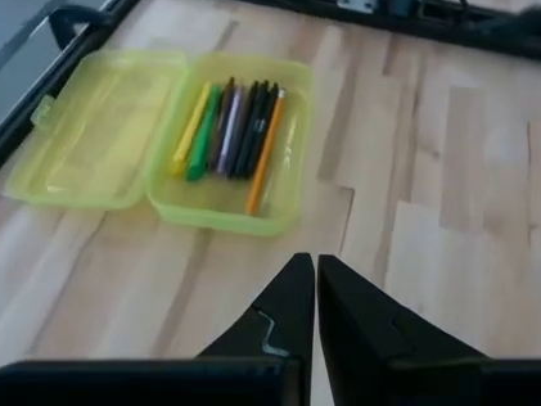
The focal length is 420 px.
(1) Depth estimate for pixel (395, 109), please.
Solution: 49.2 cm
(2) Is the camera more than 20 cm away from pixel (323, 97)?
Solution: yes
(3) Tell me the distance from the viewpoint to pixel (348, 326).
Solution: 7.4 cm
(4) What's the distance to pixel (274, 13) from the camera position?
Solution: 58.7 cm
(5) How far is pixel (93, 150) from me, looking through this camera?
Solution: 44.9 cm
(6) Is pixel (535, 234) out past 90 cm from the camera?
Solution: no
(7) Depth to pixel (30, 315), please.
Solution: 35.3 cm
